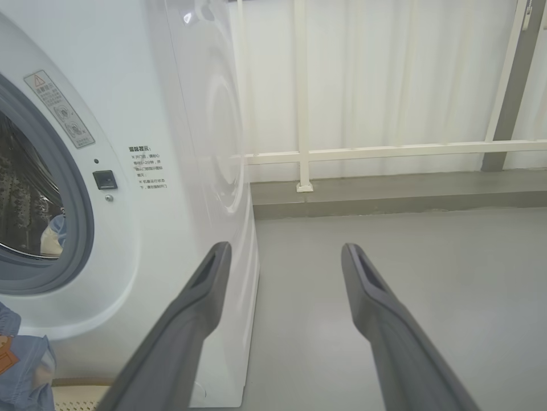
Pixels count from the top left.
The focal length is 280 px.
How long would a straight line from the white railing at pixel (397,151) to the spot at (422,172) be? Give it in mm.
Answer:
229 mm
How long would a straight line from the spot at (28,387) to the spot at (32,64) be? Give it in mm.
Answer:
344 mm
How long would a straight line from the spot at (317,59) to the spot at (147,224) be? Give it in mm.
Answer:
1009 mm
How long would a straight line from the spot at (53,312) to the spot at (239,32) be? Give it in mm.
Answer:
1023 mm
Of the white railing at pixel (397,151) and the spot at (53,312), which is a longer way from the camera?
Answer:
The white railing at pixel (397,151)
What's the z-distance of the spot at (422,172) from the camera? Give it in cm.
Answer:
132 cm
